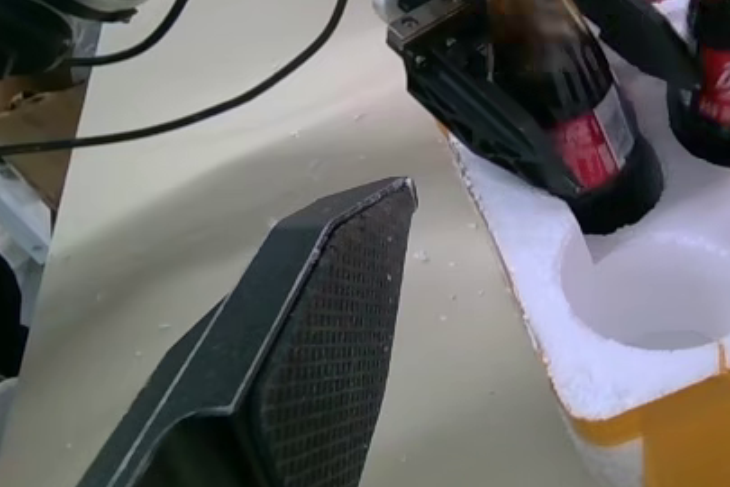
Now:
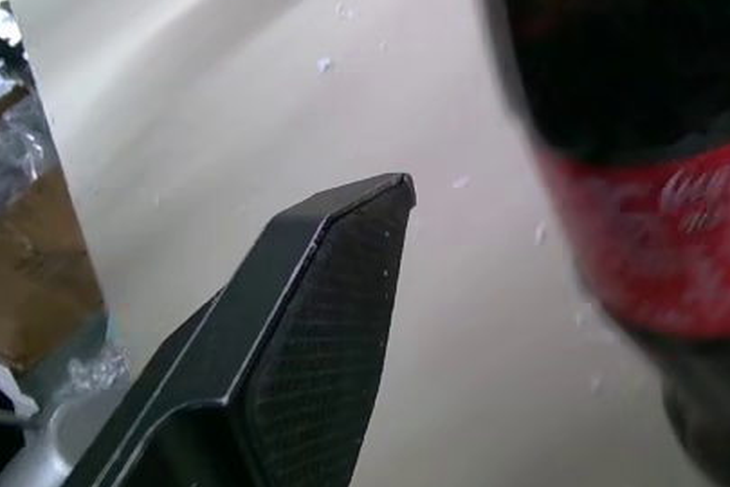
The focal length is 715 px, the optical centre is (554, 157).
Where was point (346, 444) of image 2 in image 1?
on the gripper
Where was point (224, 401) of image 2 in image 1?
on the gripper
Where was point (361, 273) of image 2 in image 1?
on the gripper
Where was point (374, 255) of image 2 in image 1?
on the gripper
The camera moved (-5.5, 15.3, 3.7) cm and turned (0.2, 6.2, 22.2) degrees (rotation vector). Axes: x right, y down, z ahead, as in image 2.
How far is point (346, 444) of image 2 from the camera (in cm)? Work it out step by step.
In image 1: it moves with the camera, so can't triangulate
Depth ≈ 7.5 cm
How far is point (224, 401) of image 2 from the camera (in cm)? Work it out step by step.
In image 1: it moves with the camera, so can't triangulate
Depth ≈ 5.7 cm
